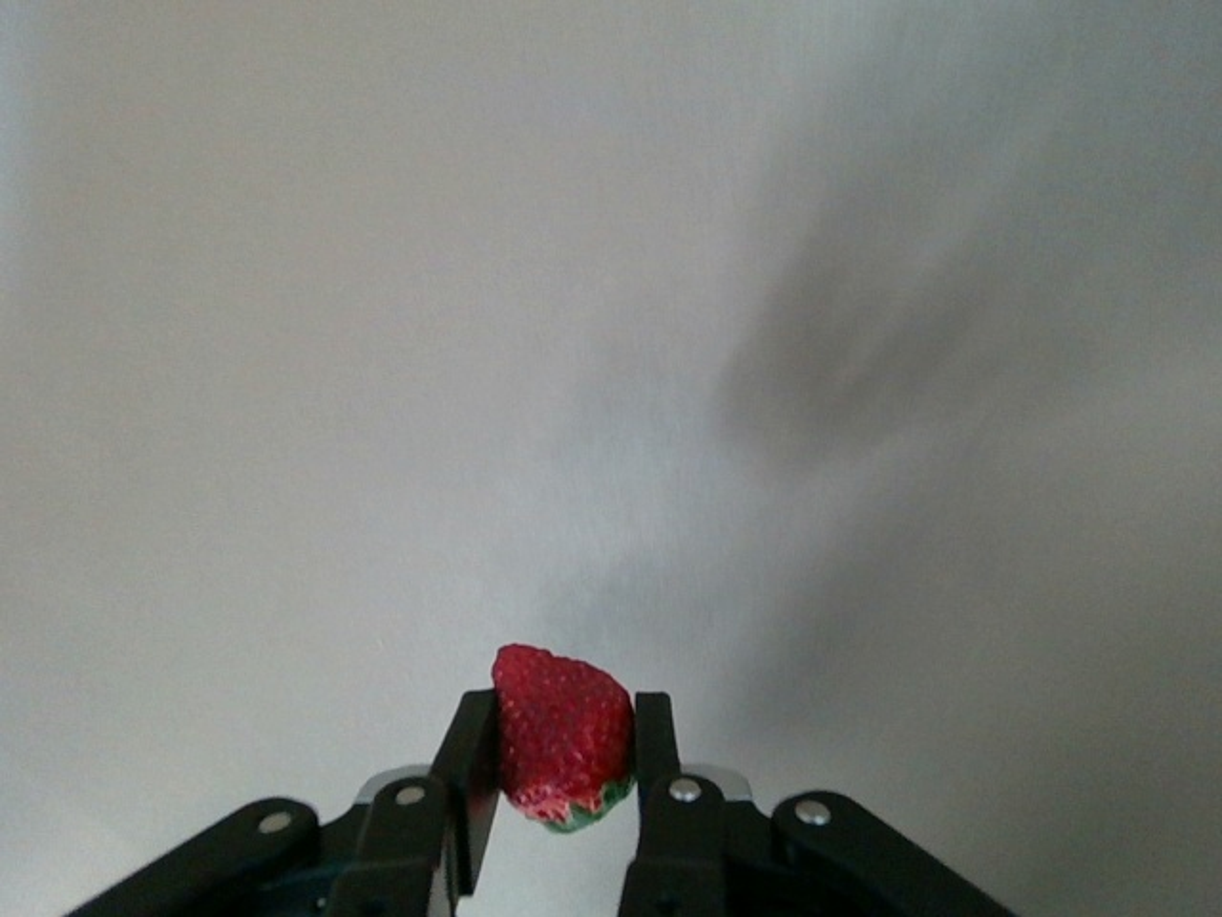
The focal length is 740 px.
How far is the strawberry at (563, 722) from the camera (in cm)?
14.4
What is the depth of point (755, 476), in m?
0.219
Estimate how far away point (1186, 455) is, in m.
0.180
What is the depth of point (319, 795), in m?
0.336
